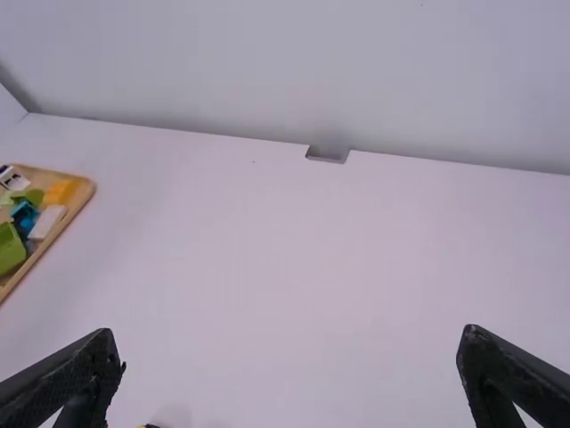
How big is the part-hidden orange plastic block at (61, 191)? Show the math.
Physical span ≈ 6.1 cm
Opposite edges: (47, 205), (74, 179)
Apparent span = √((74 - 47)² + (205 - 179)²) = 37 px
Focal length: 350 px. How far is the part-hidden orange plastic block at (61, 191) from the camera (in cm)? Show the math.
Distance from the camera = focal length × physical span / apparent span = 350 × 6.1 / 37 = 57.7 cm
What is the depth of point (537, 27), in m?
0.35
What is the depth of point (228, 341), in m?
0.39
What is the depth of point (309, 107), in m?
0.53
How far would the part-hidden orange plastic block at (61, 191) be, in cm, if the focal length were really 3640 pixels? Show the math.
Distance from the camera = focal length × physical span / apparent span = 3640 × 6.1 / 37 = 600.1 cm
